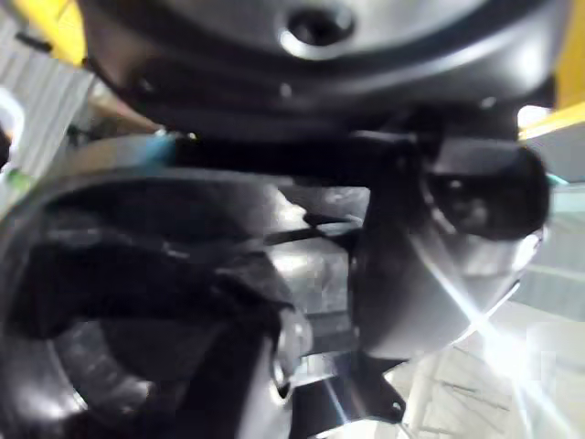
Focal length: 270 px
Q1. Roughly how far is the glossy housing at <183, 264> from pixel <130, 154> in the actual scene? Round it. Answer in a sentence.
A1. From the glossy housing at <183, 264> to pixel <130, 154> it is 4 cm.

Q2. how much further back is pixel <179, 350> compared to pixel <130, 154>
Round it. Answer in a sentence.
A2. The distance from the camera to pixel <179, 350> exceeds that to pixel <130, 154> by 4 cm.

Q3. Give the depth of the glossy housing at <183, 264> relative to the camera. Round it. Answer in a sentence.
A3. The glossy housing at <183, 264> sits 9 cm from the camera.

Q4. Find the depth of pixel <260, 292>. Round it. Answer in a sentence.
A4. The estimated depth of pixel <260, 292> from the camera is 10 cm.

